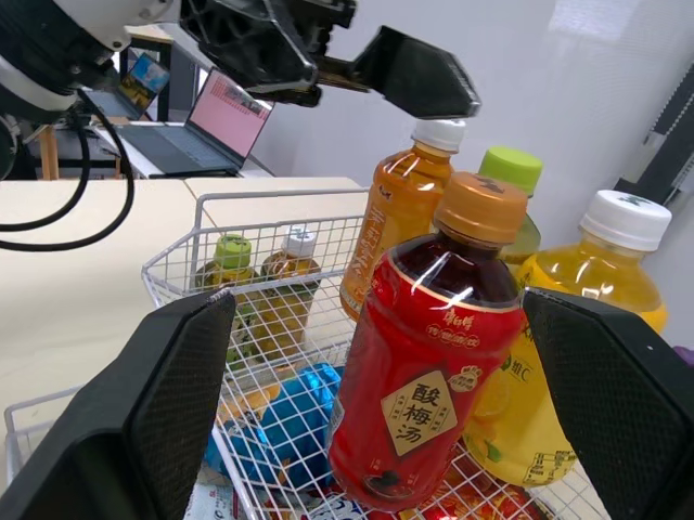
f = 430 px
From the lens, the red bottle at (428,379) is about 15.3cm away.
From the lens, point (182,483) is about 7.1cm away.
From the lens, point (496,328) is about 14.2cm away.
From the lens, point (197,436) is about 7.7cm away.
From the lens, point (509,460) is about 21.1cm away.
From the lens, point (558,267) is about 18.7cm away.
